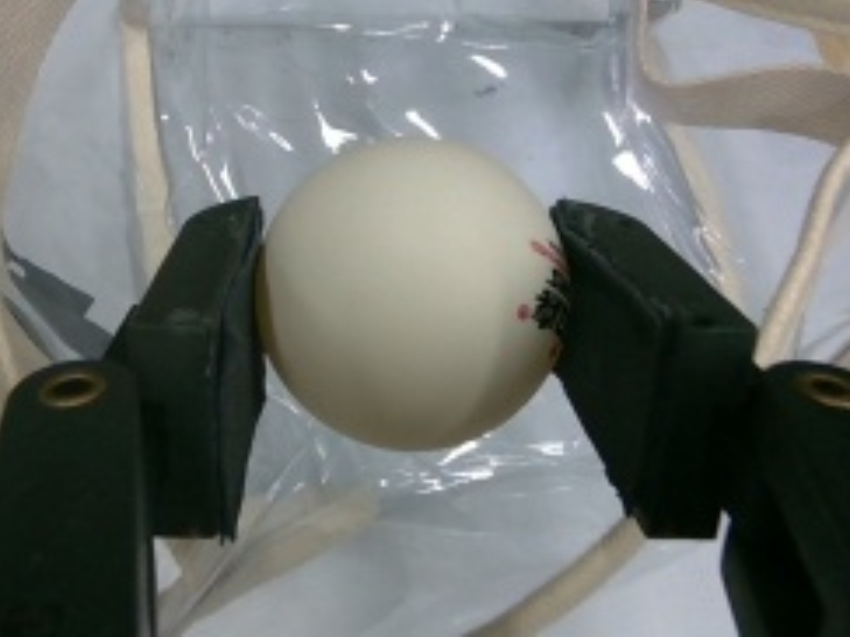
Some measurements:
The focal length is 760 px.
Operator: Where along the depth axis is the white ball, counting from the camera (inches)?
Robot: 3.3
Operator: How wide do my fingers need to spread to hold the white ball (inches)?
Robot: 1.4
Operator: How far into the scene is the bag, counting from the camera (inches)?
Robot: 13.5
